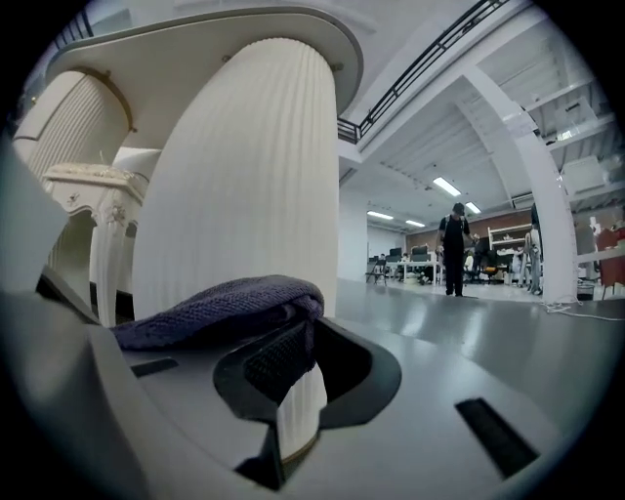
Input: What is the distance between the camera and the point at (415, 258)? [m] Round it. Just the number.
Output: 4.7
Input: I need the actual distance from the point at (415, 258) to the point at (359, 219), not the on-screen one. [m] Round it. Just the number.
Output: 2.6
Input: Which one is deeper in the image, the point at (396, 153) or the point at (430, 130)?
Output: point at (396, 153)
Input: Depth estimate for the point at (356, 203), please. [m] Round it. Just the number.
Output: 4.3
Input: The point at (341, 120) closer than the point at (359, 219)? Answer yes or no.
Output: Yes
